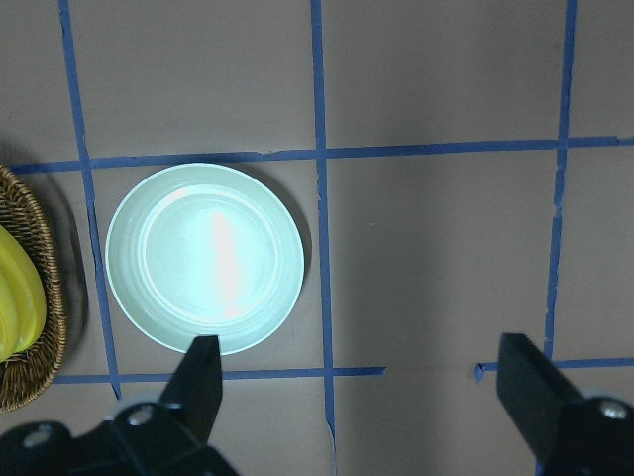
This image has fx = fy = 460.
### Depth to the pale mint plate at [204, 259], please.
about 478 mm

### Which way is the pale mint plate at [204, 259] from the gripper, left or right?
left

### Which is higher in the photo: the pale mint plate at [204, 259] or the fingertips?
the pale mint plate at [204, 259]

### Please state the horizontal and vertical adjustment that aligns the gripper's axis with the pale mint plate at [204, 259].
143 mm to the left; 51 mm down

